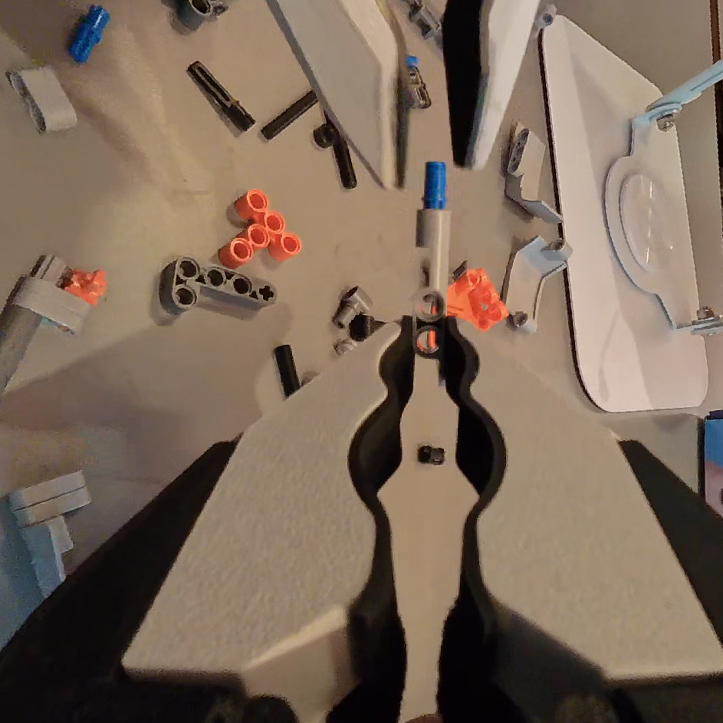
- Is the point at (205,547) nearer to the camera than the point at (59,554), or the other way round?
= point at (205,547)
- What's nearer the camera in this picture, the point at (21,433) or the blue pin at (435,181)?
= blue pin at (435,181)
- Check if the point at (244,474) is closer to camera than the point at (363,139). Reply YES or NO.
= YES.
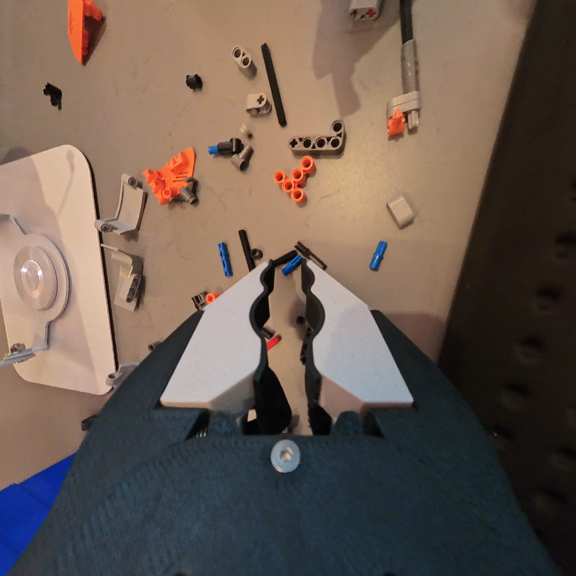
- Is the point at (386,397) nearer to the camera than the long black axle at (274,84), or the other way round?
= point at (386,397)
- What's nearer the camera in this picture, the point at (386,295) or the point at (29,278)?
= point at (386,295)
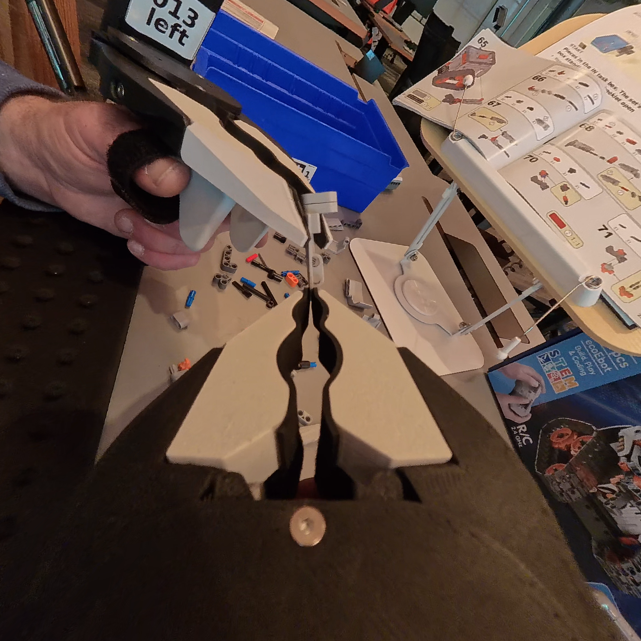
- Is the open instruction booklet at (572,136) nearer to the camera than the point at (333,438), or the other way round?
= point at (333,438)
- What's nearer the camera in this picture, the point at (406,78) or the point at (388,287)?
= point at (388,287)
